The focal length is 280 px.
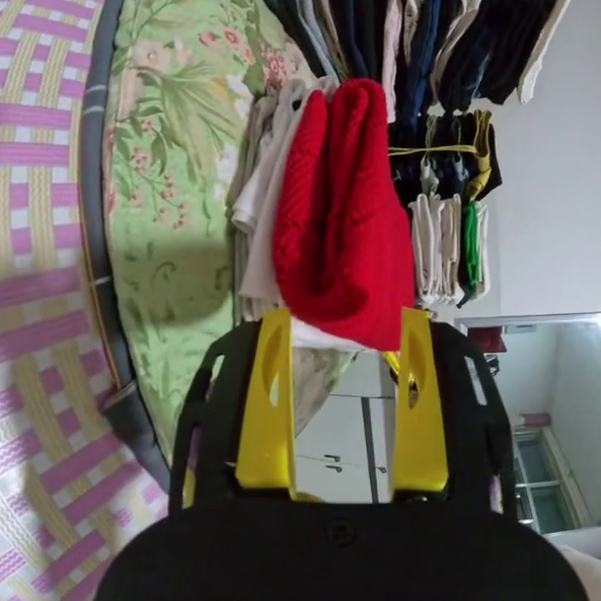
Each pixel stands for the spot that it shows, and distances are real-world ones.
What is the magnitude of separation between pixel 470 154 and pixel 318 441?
4.821 ft

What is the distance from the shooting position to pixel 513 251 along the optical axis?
1263 millimetres

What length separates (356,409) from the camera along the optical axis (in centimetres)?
129.7

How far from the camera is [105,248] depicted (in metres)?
0.166

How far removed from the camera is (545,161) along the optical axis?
3.490 ft

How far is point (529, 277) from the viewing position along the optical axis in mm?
1220

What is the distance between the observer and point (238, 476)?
0.064 m

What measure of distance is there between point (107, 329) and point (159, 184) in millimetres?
100

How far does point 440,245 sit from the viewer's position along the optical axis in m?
0.639

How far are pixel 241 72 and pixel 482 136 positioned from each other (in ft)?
2.396

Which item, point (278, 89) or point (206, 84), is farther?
point (278, 89)

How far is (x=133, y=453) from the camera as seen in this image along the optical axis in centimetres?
17.1

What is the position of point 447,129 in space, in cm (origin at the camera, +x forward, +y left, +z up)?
(67.7, -40.8, 51.3)

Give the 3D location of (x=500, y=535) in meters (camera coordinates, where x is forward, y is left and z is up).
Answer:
(0.035, -0.038, -0.048)

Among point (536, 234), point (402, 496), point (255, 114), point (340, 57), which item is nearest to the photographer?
point (402, 496)

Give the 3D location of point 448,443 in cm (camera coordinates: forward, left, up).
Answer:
(6.2, -3.7, -3.7)

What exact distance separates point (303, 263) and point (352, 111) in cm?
13.7

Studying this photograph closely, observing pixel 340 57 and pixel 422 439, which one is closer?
pixel 422 439

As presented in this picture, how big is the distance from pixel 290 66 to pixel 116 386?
41.6 cm

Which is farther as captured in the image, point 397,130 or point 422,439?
point 397,130

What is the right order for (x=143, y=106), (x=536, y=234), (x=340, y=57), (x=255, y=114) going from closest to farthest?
(x=143, y=106)
(x=255, y=114)
(x=340, y=57)
(x=536, y=234)

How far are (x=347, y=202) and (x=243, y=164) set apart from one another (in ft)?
0.343

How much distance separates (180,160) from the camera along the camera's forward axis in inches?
7.27
